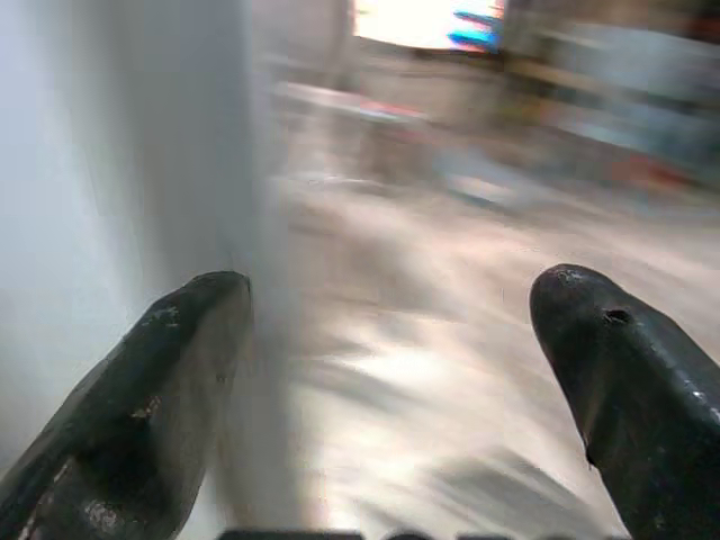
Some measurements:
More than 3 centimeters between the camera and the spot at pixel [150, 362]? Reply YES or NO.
YES
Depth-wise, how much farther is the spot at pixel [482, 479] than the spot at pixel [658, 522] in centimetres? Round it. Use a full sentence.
The spot at pixel [482, 479] sits deeper in the scene than the spot at pixel [658, 522], by 80 centimeters.
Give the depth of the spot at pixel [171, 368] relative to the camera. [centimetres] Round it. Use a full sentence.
In camera coordinates, the spot at pixel [171, 368] has a depth of 7 centimeters.
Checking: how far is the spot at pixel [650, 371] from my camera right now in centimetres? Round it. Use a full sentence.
The estimated depth of the spot at pixel [650, 371] from the camera is 6 centimeters.
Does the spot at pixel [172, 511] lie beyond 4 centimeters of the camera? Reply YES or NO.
YES
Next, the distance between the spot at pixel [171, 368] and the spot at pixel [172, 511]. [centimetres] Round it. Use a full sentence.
Measured in 3D, the distance from the spot at pixel [171, 368] to the spot at pixel [172, 511] is 2 centimeters.
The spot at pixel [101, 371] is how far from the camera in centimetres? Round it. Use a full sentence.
The z-distance from the camera to the spot at pixel [101, 371] is 6 centimeters.
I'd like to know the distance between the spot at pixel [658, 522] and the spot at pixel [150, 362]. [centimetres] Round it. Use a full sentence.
The distance from the spot at pixel [658, 522] to the spot at pixel [150, 362] is 10 centimeters.
